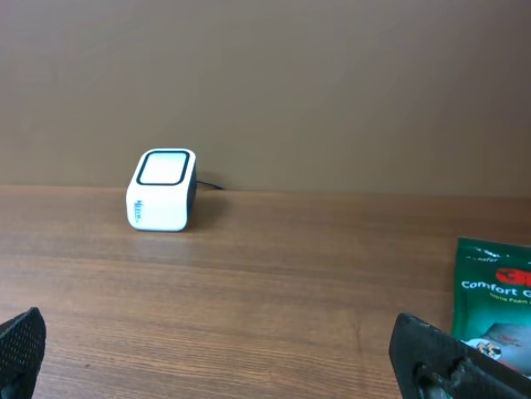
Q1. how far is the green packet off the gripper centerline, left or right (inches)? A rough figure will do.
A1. Roughly 11 inches right for the green packet.

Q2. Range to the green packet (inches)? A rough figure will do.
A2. Roughly 13 inches from the viewpoint.

